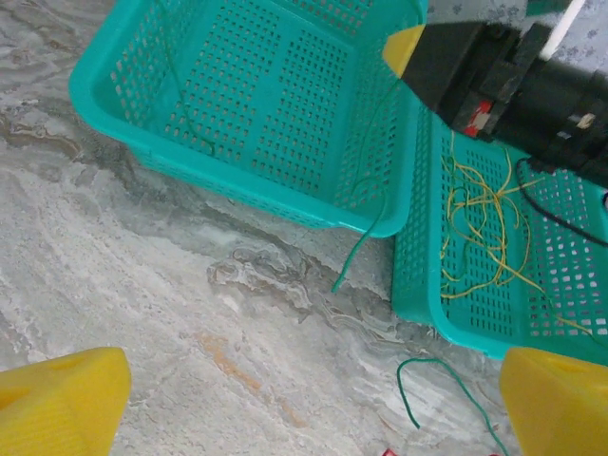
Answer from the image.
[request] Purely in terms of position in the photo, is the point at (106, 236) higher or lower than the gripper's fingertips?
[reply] Higher.
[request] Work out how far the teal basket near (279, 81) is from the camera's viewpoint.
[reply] 438 millimeters.
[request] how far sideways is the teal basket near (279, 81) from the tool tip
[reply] Left by 40 millimeters.
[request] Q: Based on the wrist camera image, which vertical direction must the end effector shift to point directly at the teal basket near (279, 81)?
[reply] Up.
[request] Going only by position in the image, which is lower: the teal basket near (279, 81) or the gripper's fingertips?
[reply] The gripper's fingertips.
